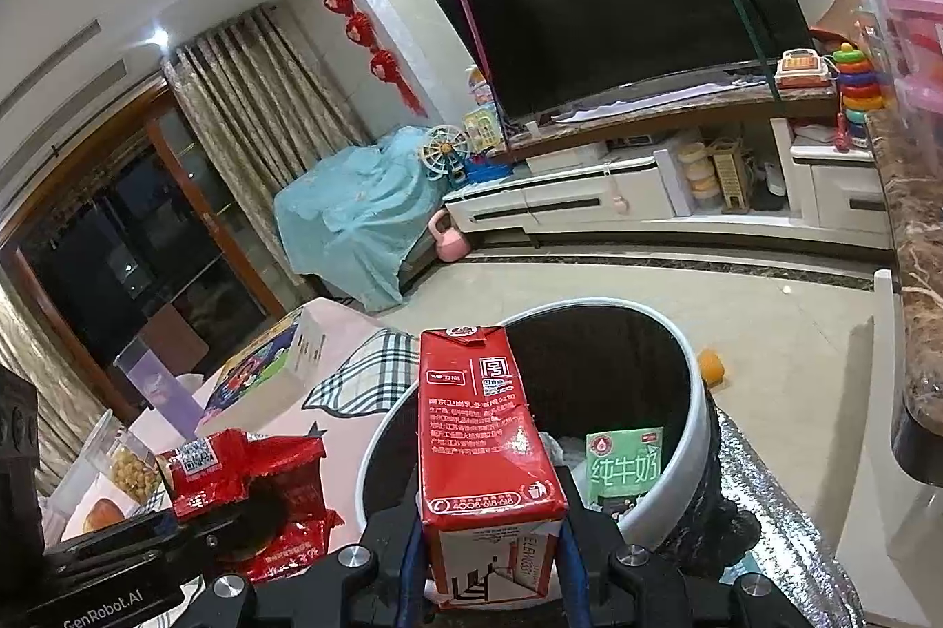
Against the green milk carton at pixel column 625, row 458, is the red milk carton at pixel column 492, row 495 nearer to or farther from the camera? Reply closer or farther.
=> Closer
With respect to the white-rimmed round plastic bin at pixel column 603, row 364, what is the relative position of the green milk carton at pixel column 625, row 458 along the camera's left/right, up/down and forward/back axes? [centimeters]
=> Right 0.0 cm, then down 5.3 cm, then back 5.2 cm
Toward the red milk carton at pixel column 492, row 495, does the white-rimmed round plastic bin at pixel column 603, row 364 need to move up or down in the image?
=> Down
